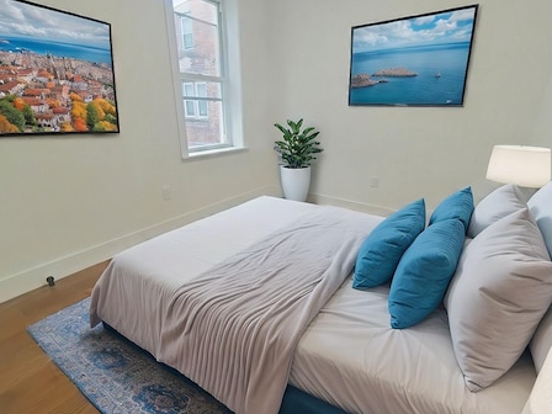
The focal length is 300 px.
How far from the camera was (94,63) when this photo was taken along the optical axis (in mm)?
2160

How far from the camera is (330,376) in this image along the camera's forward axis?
0.98 m

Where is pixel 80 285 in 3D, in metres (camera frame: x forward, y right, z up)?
(2.17, -1.38, -0.55)

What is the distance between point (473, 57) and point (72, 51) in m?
3.20

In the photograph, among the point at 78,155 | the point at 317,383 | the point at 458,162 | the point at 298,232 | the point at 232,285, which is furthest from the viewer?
the point at 458,162

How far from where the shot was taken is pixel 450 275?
39.7 inches

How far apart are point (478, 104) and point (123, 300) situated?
3174 mm

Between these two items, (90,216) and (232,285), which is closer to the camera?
(232,285)

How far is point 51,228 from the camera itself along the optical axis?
7.08 feet

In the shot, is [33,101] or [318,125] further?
[318,125]

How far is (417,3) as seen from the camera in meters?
2.72

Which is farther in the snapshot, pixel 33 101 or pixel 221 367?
pixel 33 101

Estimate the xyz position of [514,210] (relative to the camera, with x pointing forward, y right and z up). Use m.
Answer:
(1.21, 0.97, -0.01)

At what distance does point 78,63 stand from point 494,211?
2.64 metres

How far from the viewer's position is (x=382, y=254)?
4.06ft

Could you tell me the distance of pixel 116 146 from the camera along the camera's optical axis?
95.2 inches

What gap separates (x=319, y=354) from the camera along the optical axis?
996mm

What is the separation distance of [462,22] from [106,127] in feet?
10.2

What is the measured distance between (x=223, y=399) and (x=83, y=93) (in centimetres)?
216

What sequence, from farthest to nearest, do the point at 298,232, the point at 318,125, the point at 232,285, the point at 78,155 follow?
the point at 318,125, the point at 78,155, the point at 298,232, the point at 232,285

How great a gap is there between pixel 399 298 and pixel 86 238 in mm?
2325

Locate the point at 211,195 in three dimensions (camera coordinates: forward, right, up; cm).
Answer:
(338, -72, 13)

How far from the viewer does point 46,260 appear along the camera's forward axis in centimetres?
216
